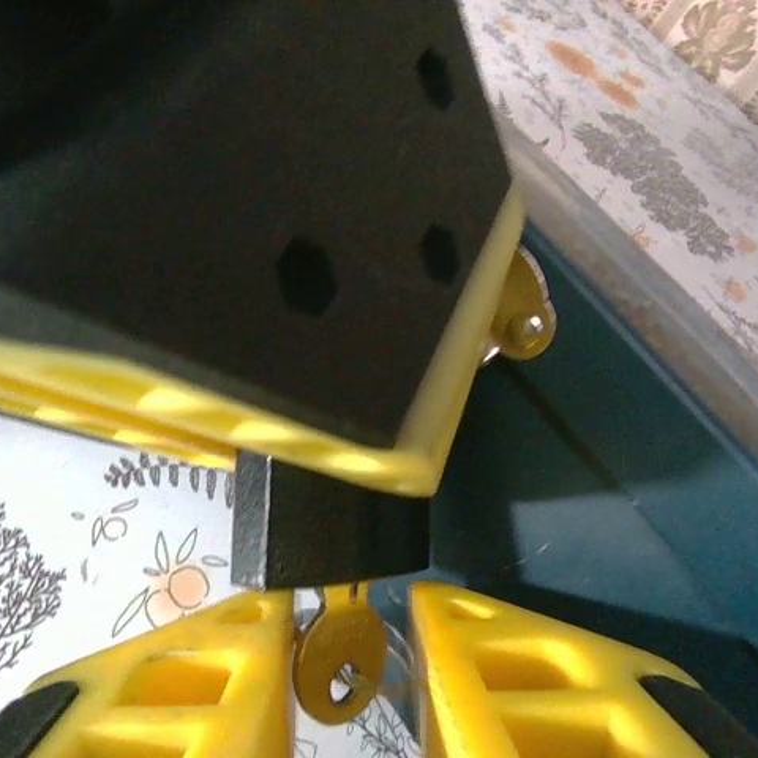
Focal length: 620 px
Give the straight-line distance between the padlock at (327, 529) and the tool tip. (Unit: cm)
2.4cm
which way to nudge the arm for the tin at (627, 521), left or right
right
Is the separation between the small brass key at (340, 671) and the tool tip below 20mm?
yes
